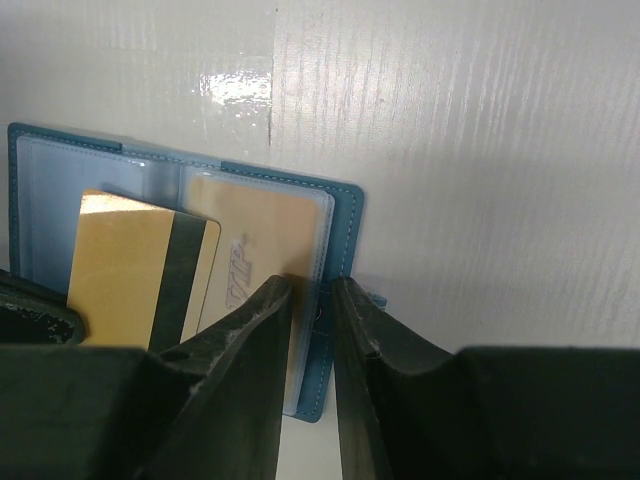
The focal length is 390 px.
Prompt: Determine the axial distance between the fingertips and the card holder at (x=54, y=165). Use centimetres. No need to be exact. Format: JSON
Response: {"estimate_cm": 5}

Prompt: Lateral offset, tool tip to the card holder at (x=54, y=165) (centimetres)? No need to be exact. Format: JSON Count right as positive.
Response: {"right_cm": -11}

